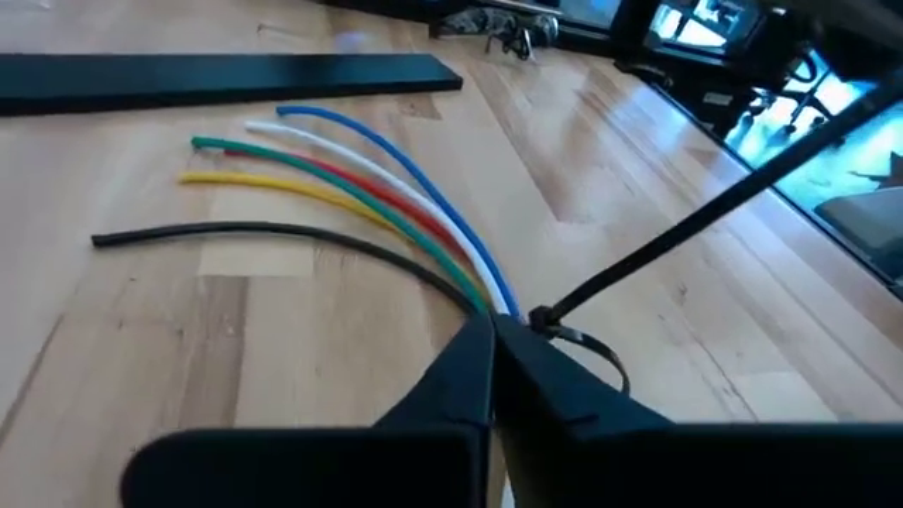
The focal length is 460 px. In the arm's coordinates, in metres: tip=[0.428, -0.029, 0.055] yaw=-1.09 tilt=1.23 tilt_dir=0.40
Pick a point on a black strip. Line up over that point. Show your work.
Black strip: pixel (51, 83)
Spot straight below the gripper: (447, 458)
Error right in the picture ~ -0.215 m
Error up in the picture ~ 0.166 m
Picture right, in the arm's axes = (cos(yaw), sin(yaw)) = (cos(-1.09), sin(-1.09)) = (0.462, -0.887)
Picture up, in the arm's axes = (-sin(yaw), cos(yaw)) = (0.887, 0.462)
Move = error right * picture right + error up * picture up = -0.215 * (0.462, -0.887) + 0.166 * (0.887, 0.462) = (0.048, 0.267) m
Goal = tip + move = (0.428, -0.029) + (0.048, 0.267) = (0.476, 0.238) m
Distance to move = sqrt(0.048**2 + 0.267**2) = 0.271 m
Lined up before the move (within 0.02 m)? 0.271 >= 0.02, so no
